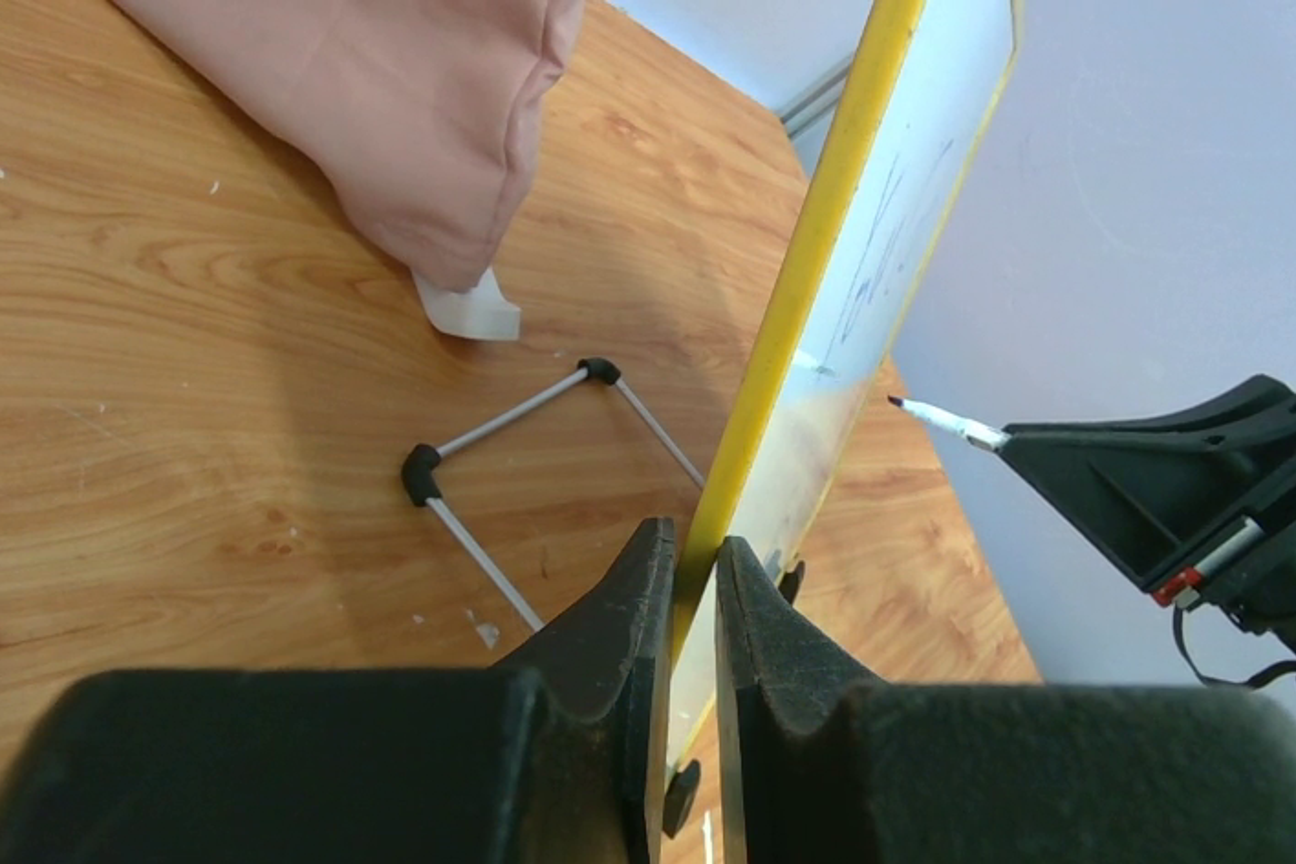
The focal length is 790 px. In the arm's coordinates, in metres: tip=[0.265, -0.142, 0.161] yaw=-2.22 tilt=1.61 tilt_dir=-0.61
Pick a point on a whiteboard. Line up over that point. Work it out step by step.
Whiteboard: pixel (928, 41)
Going straight down, the gripper lands at: (694, 545)
Offset right in the picture ≈ -0.034 m (as if seen from straight overhead; perspective puts the point's pixel right of the landing spot)
Offset up in the picture ≈ 0.032 m
Picture right, in the arm's axes = (cos(yaw), sin(yaw)) = (cos(-2.22), sin(-2.22)) = (-0.605, -0.797)
Picture up, in the arm's axes = (-sin(yaw), cos(yaw)) = (0.797, -0.605)
Move = offset right × picture right + offset up × picture up = -0.034 × (-0.605, -0.797) + 0.032 × (0.797, -0.605) = (0.046, 0.008) m
Goal = tip + move = (0.265, -0.142) + (0.046, 0.008) = (0.311, -0.134) m
Distance to move = √(0.046² + 0.008²) = 0.047 m
Lined up already (within 0.02 m)? 0.047 ≥ 0.02, so no
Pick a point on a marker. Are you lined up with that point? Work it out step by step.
Marker: pixel (972, 431)
Going straight down, the gripper lands at: (694, 545)
Offset right in the picture ≈ 0.171 m
Offset up in the picture ≈ 0.155 m
Picture right, in the arm's axes = (cos(yaw), sin(yaw)) = (cos(-2.22), sin(-2.22)) = (-0.605, -0.797)
Picture up, in the arm's axes = (-sin(yaw), cos(yaw)) = (0.797, -0.605)
Move = offset right × picture right + offset up × picture up = 0.171 × (-0.605, -0.797) + 0.155 × (0.797, -0.605) = (0.020, -0.230) m
Goal = tip + move = (0.265, -0.142) + (0.020, -0.230) = (0.285, -0.372) m
Distance to move = √(0.020² + (-0.230)²) = 0.231 m
Lined up (within 0.02 m)? 0.231 ≥ 0.02, so no
